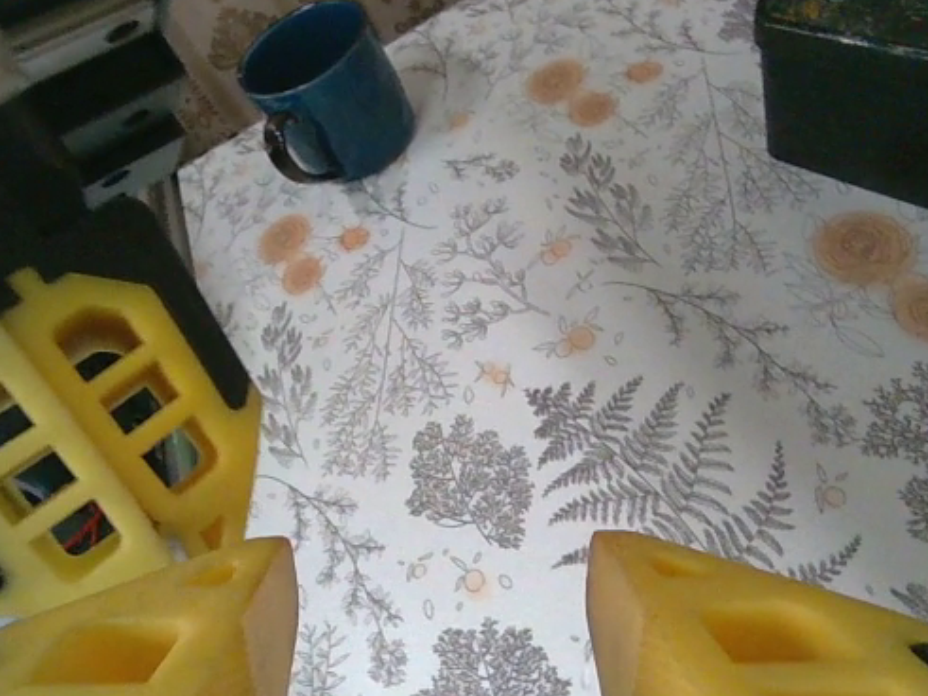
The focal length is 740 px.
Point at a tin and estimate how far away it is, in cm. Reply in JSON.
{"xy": [910, 46], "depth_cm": 27.2}
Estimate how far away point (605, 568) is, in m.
0.083
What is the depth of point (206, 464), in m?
0.122
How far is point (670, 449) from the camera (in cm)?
30.9
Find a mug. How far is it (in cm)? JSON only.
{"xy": [329, 91], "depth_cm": 42.6}
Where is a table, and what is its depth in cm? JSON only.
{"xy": [673, 214], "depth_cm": 37.6}
